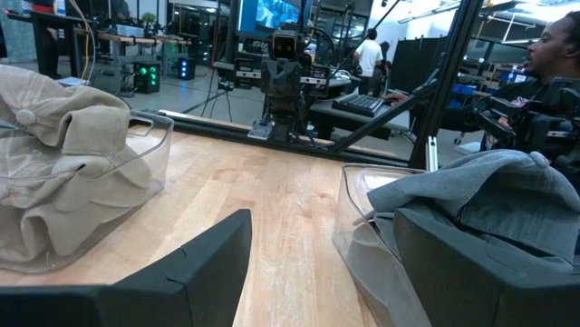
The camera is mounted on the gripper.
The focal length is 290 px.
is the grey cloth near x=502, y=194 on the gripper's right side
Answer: yes
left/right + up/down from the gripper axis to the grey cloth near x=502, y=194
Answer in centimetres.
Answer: 19.7 cm to the right / 6.9 cm down
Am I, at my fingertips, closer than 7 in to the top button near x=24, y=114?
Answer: no
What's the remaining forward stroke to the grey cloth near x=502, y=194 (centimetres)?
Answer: 16.5 cm
